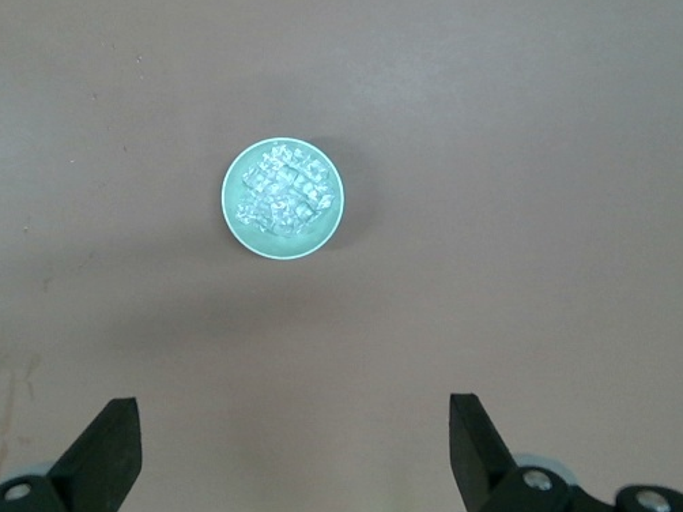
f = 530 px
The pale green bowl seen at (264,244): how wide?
13.3 centimetres
